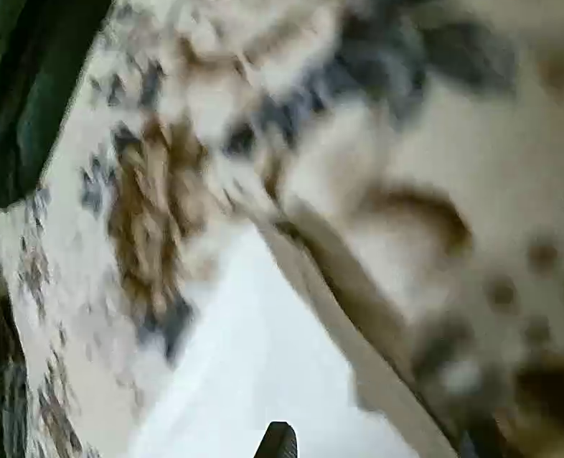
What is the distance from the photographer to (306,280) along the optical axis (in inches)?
8.16

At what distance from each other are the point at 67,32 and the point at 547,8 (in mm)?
508

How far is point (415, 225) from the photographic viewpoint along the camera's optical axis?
17.2cm

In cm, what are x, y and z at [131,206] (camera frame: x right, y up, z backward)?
(-12.6, 2.3, -35.5)

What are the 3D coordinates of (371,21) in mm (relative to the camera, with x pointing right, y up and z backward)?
(38, 103, -197)

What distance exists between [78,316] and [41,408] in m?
0.29

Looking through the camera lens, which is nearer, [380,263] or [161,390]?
[380,263]

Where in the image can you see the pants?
(266, 408)

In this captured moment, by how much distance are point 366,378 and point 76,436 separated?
460 mm

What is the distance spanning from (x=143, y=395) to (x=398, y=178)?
0.27 metres

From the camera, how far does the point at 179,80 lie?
0.32 metres

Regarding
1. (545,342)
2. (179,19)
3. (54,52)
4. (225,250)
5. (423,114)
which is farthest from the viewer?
(54,52)

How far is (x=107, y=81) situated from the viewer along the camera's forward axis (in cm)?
42.9

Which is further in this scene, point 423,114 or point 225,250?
point 225,250

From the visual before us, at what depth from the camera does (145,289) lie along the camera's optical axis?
1.086ft

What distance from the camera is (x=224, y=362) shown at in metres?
0.25

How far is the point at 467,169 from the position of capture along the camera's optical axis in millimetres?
158

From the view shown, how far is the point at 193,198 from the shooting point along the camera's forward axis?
0.29m
